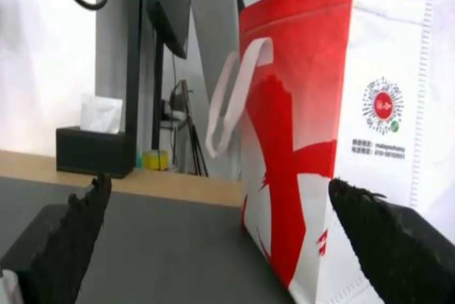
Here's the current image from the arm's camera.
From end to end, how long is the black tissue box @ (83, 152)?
230mm.
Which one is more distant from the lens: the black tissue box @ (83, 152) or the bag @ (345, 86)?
The black tissue box.
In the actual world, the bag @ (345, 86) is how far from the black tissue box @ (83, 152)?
689mm.
